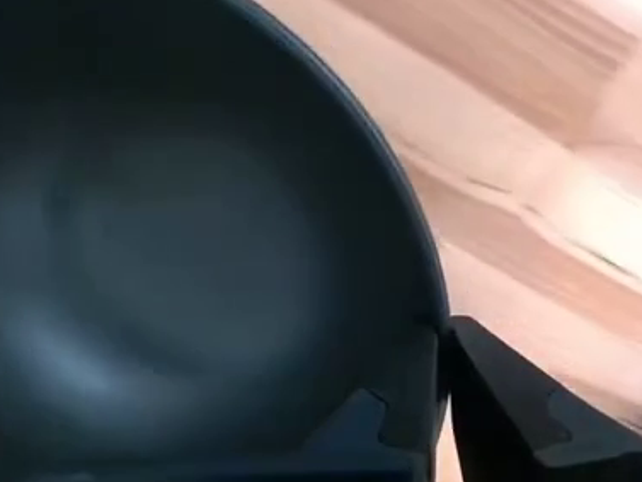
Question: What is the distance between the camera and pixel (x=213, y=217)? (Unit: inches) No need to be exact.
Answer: 6 inches

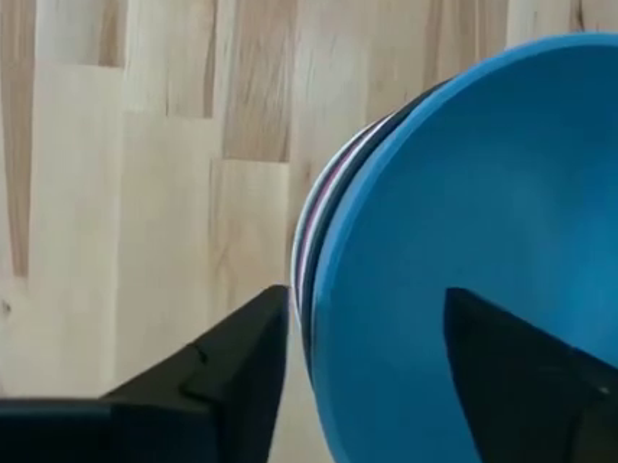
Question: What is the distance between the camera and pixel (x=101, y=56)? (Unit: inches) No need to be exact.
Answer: 10 inches

